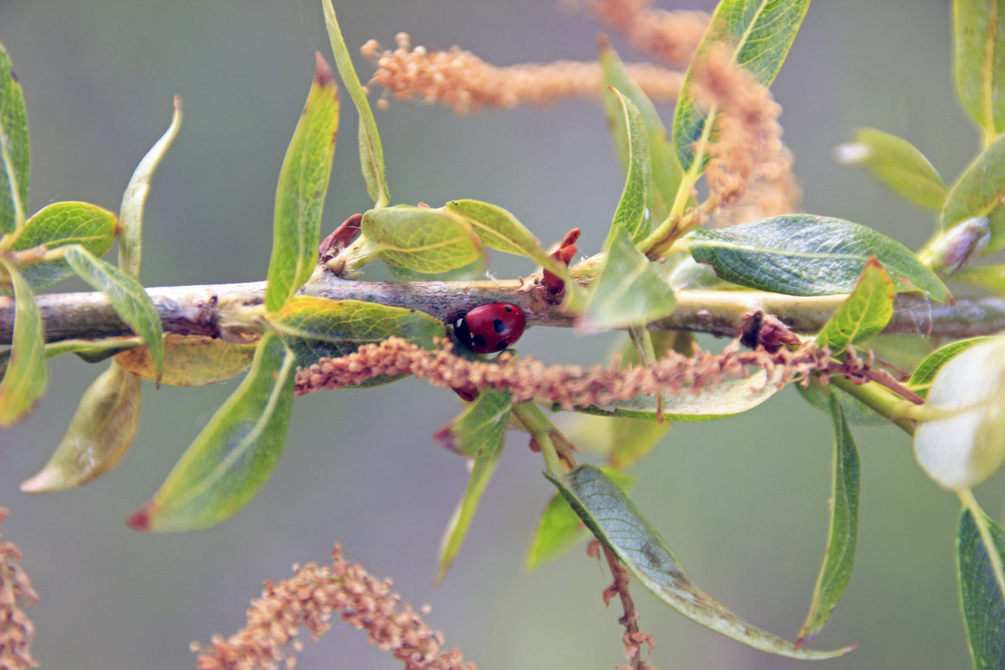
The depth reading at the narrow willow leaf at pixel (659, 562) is 2.4 inches.
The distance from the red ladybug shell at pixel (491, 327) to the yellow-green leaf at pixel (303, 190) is 0.7 inches.
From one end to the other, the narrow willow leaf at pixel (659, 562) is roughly 1.0 inches.
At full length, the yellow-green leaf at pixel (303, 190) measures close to 0.7 inches.
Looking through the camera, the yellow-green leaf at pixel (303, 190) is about 2.3 inches away.
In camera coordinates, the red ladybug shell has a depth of 2.6 inches.
